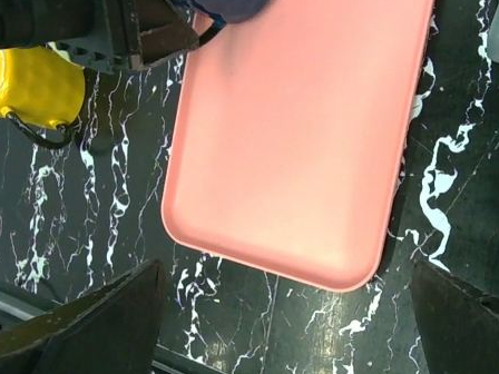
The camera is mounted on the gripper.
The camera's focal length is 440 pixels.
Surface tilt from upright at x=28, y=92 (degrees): 0 degrees
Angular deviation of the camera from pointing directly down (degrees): 34 degrees
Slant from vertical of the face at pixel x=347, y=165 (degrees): 89 degrees
